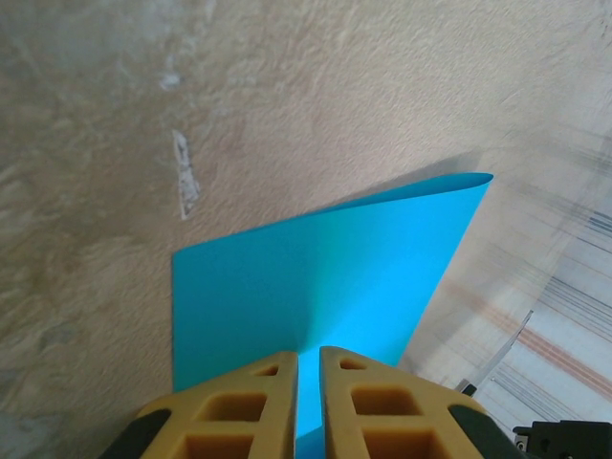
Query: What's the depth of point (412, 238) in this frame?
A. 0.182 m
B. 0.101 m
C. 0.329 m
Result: B
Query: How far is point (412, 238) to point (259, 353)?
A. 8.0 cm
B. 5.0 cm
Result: B
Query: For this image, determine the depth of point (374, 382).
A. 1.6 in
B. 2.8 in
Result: B
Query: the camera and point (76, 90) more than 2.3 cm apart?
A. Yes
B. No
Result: A
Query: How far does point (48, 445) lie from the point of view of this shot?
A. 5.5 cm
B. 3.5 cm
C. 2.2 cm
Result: A
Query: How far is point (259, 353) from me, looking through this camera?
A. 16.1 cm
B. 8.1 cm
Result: B
